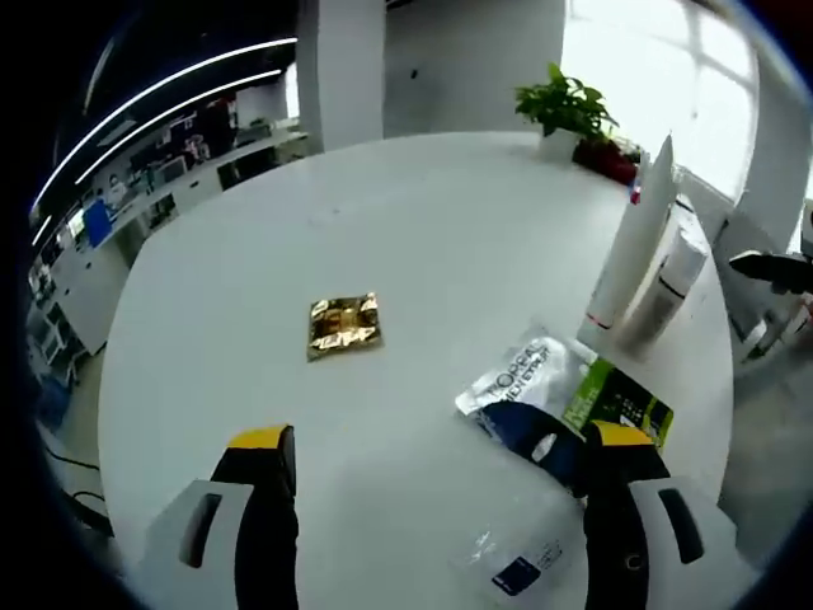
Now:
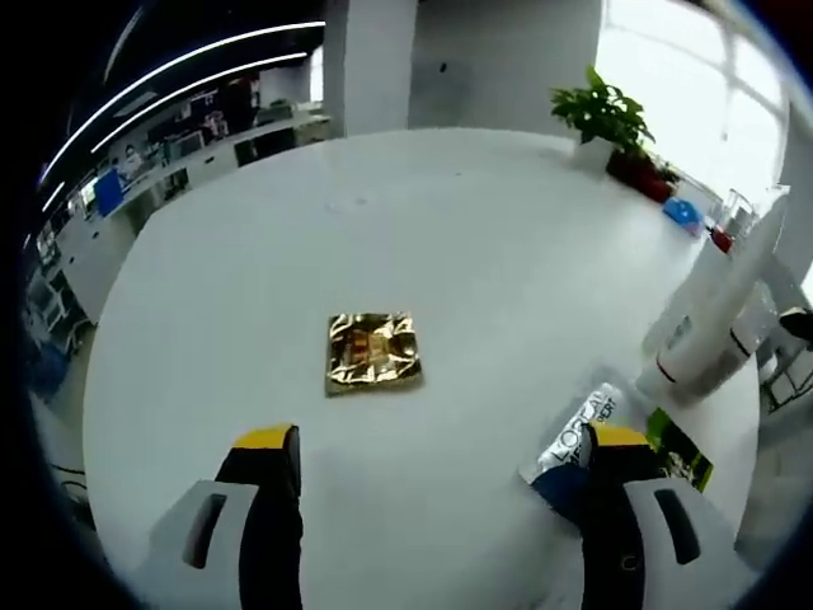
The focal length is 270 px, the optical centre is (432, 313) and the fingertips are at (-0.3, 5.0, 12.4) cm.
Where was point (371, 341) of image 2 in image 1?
[343, 317]
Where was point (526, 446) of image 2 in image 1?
[466, 386]
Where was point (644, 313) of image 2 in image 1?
[591, 277]
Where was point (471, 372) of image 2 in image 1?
[422, 333]
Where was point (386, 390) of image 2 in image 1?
[355, 351]
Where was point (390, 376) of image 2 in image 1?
[357, 339]
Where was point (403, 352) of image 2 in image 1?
[368, 323]
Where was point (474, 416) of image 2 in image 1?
[423, 364]
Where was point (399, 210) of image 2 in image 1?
[370, 216]
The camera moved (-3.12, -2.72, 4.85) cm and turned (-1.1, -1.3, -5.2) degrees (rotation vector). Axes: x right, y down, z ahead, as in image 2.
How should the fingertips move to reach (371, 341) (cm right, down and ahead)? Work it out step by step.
Same point in image 1: (343, 317)
Lens distortion: small
With the camera's turn undone = (343, 317) rotated by (1.1, 1.3, 5.2) degrees = (350, 304)
Parallax in y = 304 − 341 = -37 px
Pixels from centre = 304 − 313 = -9 px
Depth = (focal length × move down − pixels from centre × move ahead) / parallax = (270 × (-2.72) − (-9) × 4.85) / (-37) = (-734.4 − (-43.65)) / (-37) = -690.75 / (-37) = 18.7 cm
Right of the camera = (x − centre x) × depth / focal length = (371 − 432) × 18.7 / 270 = -4.2 cm
Down from the camera = (y − centre y) × depth / focal length = (341 − 313) × 18.7 / 270 = 1.9 cm
Offset = (right, down, depth) − fingertips = (-4.2, 1.9, 18.7) − (-0.3, 5.0, 12.4) = (-3.9, -3.1, 6.3) cm
Would closing now pinch that exact spot? no
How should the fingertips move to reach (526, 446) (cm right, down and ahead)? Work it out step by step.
Same point in image 1: (466, 386)
Lens distortion: too large to triangulate
Estimated depth ≈ 13.6 cm
Right of the camera ≈ 5.5 cm
Down from the camera ≈ 7.8 cm
Offset = (right, down, depth) − fingertips = (5.5, 7.8, 13.6) − (-0.3, 5.0, 12.4) = (5.8, 2.8, 1.2) cm
Would closing now pinch that exact spot? no
